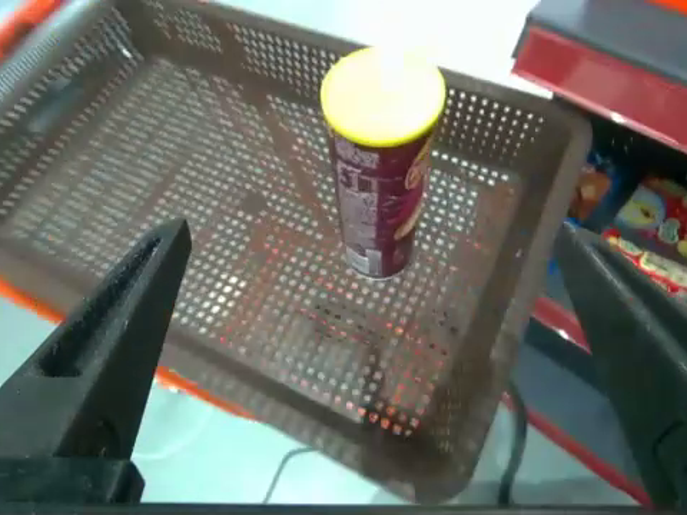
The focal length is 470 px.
Estimate the camera's range to the spot at (422, 259). [inches] Digits only.
18.3

Say which is more distant from the camera: the spot at (239, 379) or the spot at (624, 239).
spot at (624, 239)

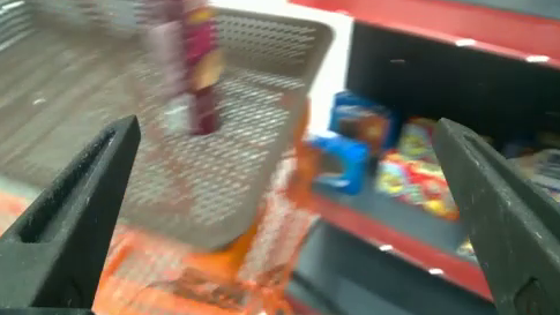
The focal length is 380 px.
Estimate the camera's range to the spot at (104, 111). [inches] Digits only.
19.3

Say which is more distant from the camera: the spot at (479, 124) or the spot at (162, 232).
spot at (479, 124)

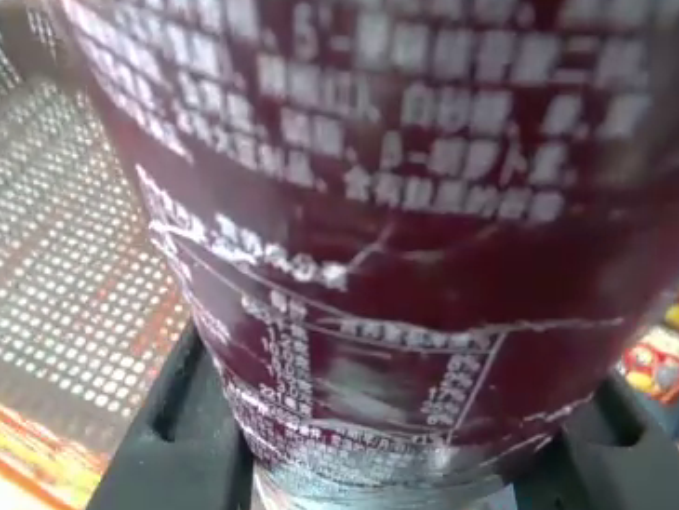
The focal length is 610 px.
Estimate the camera's range to the spot at (80, 103). [inches] Digits only.
23.5

Say which is more distant from the camera: the spot at (127, 347) or the spot at (90, 134).
spot at (90, 134)

